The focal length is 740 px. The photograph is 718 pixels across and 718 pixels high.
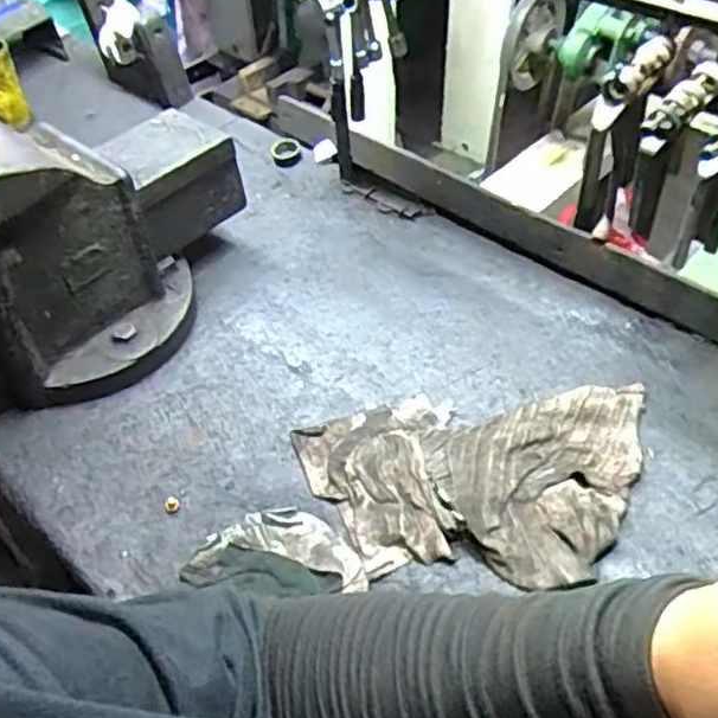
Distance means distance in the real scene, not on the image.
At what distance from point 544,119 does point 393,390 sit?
2.025ft

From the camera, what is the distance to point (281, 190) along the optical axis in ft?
3.338

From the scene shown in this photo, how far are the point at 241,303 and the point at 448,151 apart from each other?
0.718 m

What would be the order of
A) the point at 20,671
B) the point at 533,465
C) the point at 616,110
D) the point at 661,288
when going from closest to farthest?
1. the point at 20,671
2. the point at 616,110
3. the point at 533,465
4. the point at 661,288

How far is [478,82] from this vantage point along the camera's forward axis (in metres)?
1.348

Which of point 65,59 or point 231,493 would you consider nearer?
point 231,493

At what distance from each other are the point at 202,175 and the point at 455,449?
408 mm

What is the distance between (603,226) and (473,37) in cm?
70.9

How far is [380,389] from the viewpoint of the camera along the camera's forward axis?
2.513ft

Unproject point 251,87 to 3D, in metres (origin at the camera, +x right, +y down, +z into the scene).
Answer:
(-0.209, -0.528, 1.453)

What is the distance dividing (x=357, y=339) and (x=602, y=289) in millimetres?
284

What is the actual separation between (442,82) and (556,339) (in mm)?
715

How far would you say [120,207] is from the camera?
2.384 feet

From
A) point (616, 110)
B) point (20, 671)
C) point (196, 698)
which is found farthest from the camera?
point (616, 110)

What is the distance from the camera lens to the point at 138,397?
0.762 metres

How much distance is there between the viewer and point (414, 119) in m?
1.404

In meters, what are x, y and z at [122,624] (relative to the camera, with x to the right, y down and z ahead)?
(-0.094, 0.105, 0.289)

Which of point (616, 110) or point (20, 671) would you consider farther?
point (616, 110)

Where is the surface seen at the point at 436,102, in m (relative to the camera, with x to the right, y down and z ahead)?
(0.141, -0.469, 1.376)

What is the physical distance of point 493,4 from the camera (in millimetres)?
1259

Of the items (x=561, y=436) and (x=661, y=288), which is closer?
(x=561, y=436)

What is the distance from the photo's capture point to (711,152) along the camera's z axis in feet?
1.697

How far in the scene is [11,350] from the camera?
704 millimetres
